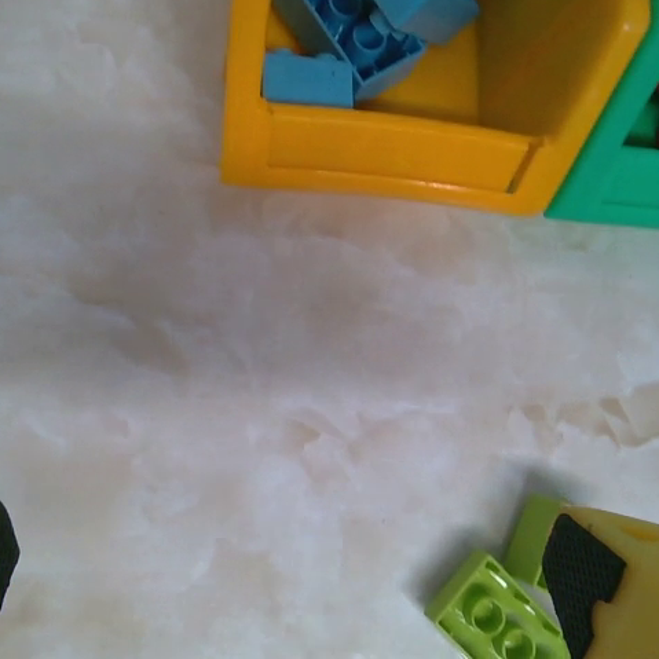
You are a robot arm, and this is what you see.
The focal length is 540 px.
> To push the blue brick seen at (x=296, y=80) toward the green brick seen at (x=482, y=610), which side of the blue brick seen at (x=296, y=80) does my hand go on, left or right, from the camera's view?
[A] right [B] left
[B] left
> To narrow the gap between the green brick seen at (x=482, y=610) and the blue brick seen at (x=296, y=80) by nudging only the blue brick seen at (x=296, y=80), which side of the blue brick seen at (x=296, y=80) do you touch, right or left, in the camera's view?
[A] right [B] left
[B] left
